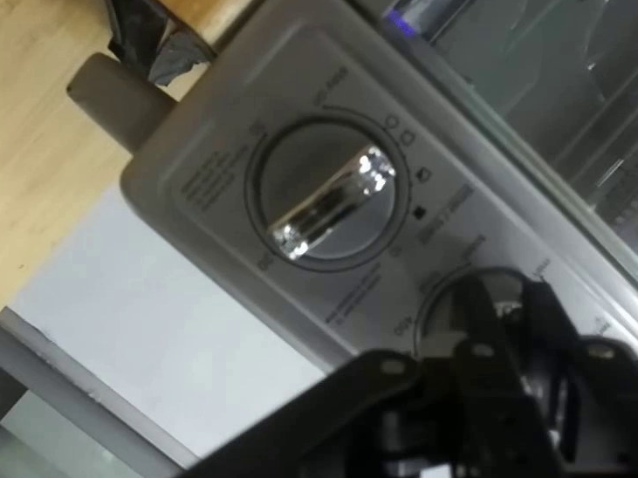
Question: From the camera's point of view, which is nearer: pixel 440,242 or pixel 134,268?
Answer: Of pixel 440,242 and pixel 134,268, the lower depth value goes to pixel 440,242.

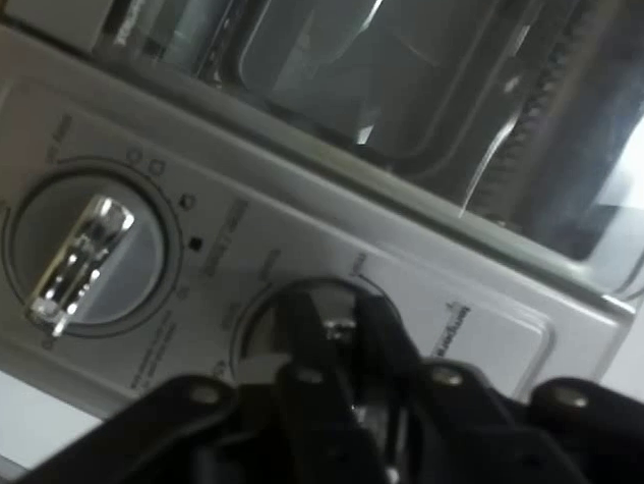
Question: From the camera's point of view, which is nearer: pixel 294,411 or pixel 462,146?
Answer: Of pixel 294,411 and pixel 462,146, the lower depth value goes to pixel 294,411.

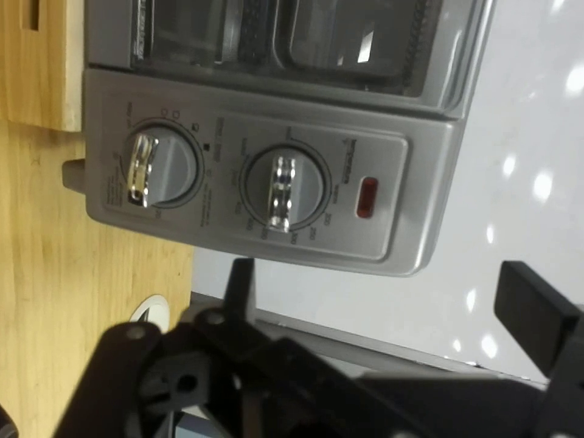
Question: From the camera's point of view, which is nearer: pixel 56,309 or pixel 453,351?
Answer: Of pixel 56,309 and pixel 453,351, the lower depth value goes to pixel 56,309.

